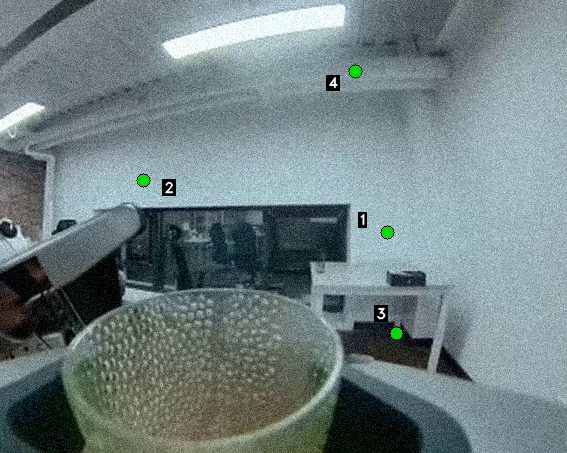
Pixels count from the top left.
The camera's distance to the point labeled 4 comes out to 162 cm.
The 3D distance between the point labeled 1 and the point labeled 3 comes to 84 cm.
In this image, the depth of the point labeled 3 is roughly 215 cm.
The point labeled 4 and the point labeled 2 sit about 224 cm from each other.
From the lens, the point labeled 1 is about 219 cm away.
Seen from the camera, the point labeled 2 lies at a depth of 251 cm.
